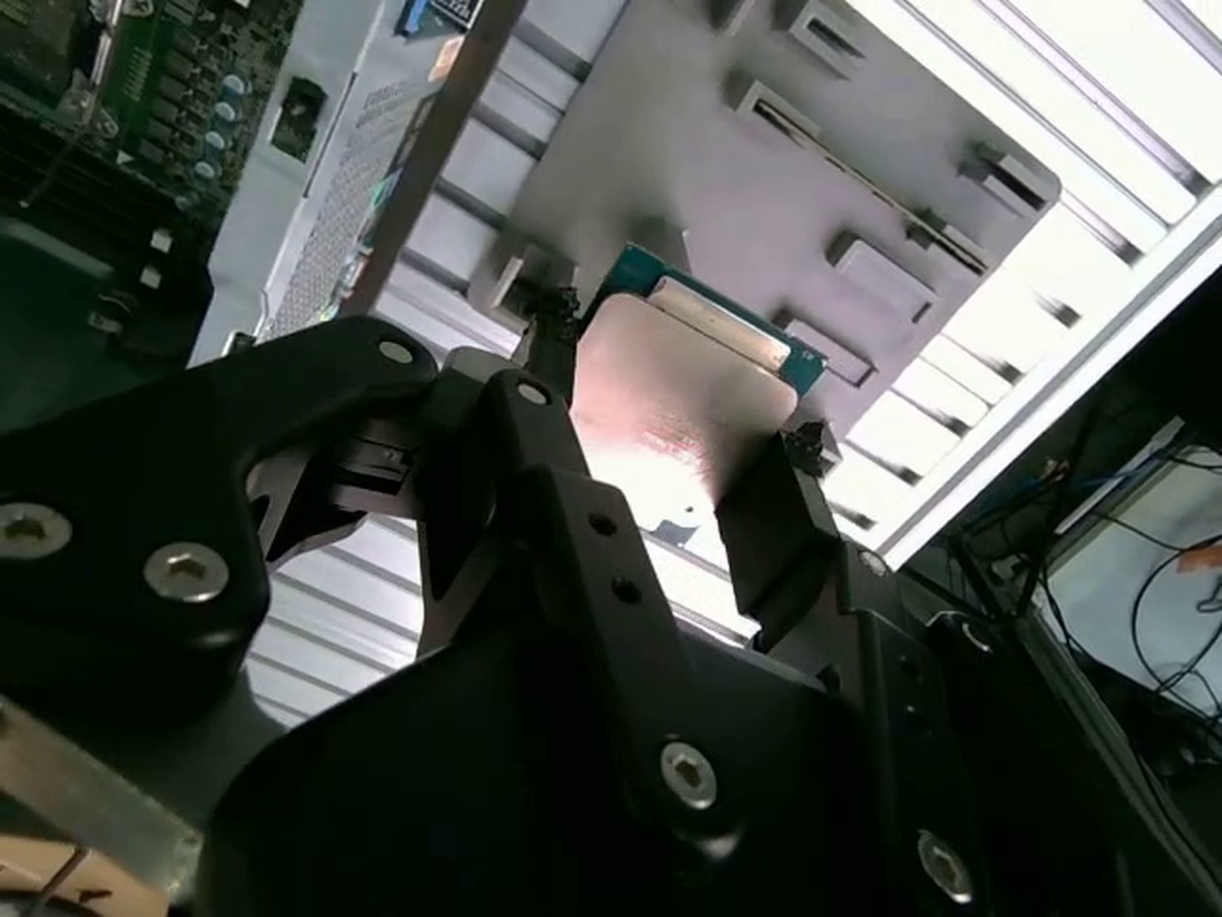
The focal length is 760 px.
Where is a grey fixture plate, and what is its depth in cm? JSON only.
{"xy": [652, 144], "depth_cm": 34.9}
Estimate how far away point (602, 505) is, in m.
0.090
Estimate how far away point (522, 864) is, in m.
0.058
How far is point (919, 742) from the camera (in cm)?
7.9
